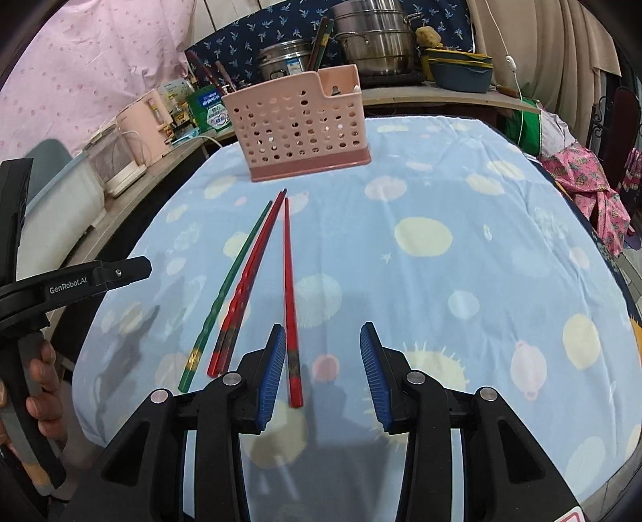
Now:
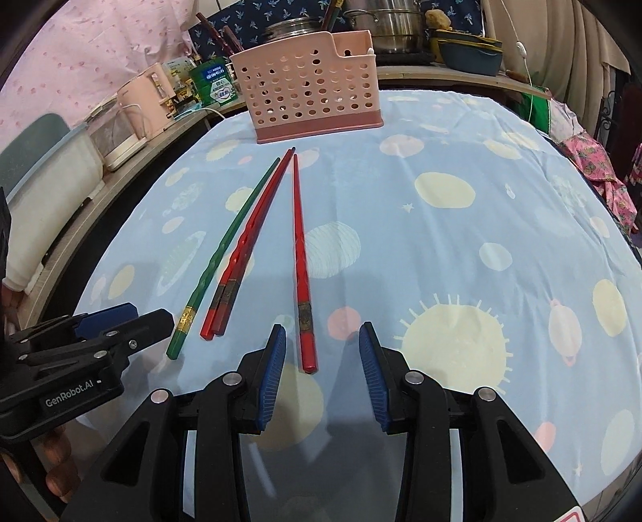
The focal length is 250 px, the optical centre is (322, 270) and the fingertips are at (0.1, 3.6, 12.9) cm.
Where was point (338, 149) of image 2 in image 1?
[326, 193]
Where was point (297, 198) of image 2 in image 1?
[288, 248]
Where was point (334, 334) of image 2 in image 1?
[317, 377]
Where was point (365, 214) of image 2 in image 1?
[347, 265]
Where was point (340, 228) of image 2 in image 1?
[324, 280]
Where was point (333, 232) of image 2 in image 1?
[318, 284]
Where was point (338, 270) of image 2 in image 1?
[322, 320]
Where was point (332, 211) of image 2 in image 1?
[318, 262]
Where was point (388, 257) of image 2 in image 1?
[365, 308]
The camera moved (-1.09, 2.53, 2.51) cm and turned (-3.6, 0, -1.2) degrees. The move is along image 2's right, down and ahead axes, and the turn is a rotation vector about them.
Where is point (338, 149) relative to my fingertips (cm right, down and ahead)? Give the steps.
Match in image 1: (326, 193)
Lens distortion: too large to triangulate
Estimated depth ≈ 25.4 cm
Right of the camera ≈ 1.7 cm
Down from the camera ≈ -13.3 cm
From the fingertips = (right, down, depth) − fingertips = (1.7, -13.3, 25.4) − (0.1, 3.6, 12.9) = (1.6, -16.9, 12.5) cm
Would the fingertips close on that exact spot? no
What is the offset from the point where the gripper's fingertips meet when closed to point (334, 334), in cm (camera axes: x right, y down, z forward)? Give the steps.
Match in image 1: (317, 377)
Lens distortion: too large to triangulate
Estimated depth ≈ 13.0 cm
Right of the camera = (x − centre x) × depth / focal length = (334 − 322) × 13.0 / 250 = 0.6 cm
Down from the camera = (y − centre y) × depth / focal length = (334 − 270) × 13.0 / 250 = 3.3 cm
From the fingertips = (right, down, depth) − fingertips = (0.6, 3.3, 13.0) − (0.1, 3.6, 12.9) = (0.5, -0.3, 0.1) cm
Would the fingertips close on that exact spot? yes
